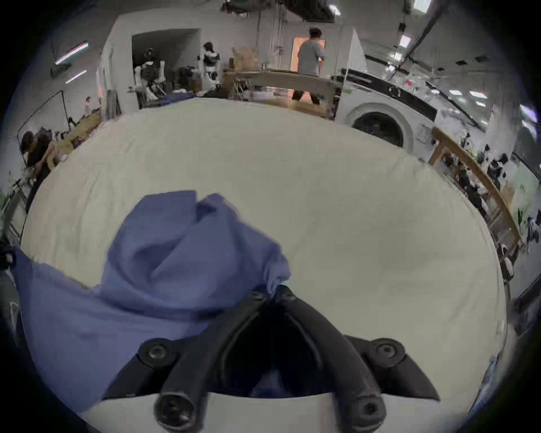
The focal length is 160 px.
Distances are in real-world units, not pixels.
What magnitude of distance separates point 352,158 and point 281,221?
0.226m

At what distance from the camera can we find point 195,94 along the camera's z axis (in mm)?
731

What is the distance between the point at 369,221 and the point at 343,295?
0.099 m

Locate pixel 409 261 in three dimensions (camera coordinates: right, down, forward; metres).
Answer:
(0.158, 0.051, 0.133)

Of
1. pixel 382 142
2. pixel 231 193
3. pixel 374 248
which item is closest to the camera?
pixel 374 248

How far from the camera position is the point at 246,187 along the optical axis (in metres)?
0.187

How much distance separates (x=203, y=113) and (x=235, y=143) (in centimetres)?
30.9

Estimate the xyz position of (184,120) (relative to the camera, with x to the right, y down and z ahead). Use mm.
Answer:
(-258, -290, 381)

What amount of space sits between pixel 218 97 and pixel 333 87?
289.7 centimetres

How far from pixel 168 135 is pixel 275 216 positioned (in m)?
0.343

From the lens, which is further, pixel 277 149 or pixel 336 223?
pixel 277 149

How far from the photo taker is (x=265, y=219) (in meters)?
0.158

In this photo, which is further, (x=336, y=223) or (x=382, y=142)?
(x=382, y=142)

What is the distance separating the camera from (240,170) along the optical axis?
0.210 m

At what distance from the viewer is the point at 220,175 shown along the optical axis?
20.0cm

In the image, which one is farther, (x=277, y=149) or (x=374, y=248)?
(x=277, y=149)

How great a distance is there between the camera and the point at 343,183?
0.211m

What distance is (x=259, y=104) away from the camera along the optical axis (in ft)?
1.851

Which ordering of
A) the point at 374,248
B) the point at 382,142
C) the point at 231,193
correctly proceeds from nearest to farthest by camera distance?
the point at 374,248 < the point at 231,193 < the point at 382,142

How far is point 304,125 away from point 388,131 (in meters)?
0.726

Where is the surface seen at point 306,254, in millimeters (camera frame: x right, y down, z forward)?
(32, 33, 135)

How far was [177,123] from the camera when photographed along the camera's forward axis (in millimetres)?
365

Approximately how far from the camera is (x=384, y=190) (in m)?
0.214
